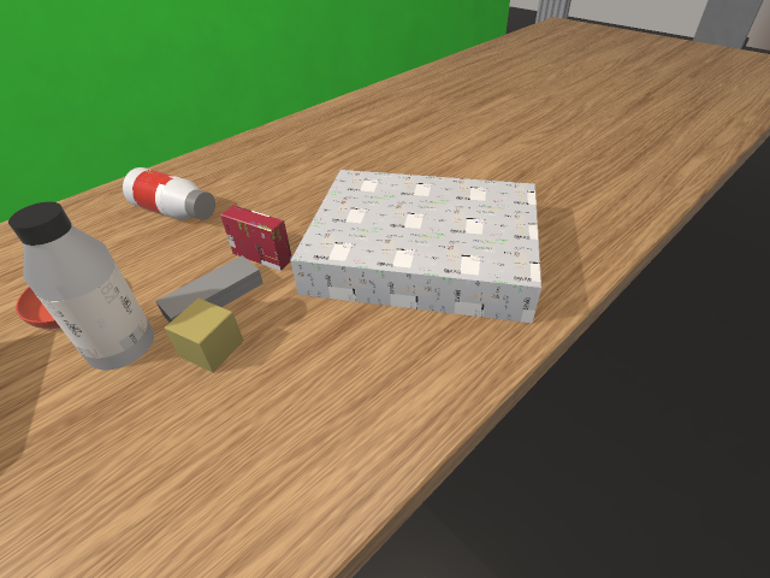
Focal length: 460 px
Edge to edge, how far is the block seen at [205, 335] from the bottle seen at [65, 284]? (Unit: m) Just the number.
0.030

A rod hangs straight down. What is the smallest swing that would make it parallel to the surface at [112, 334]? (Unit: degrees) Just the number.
0

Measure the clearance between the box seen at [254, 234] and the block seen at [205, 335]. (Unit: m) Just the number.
0.084

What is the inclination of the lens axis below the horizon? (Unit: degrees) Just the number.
43

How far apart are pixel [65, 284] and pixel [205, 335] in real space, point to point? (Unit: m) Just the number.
0.092

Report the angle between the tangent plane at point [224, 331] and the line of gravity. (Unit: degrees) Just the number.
0

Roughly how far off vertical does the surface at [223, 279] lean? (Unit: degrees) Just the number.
90

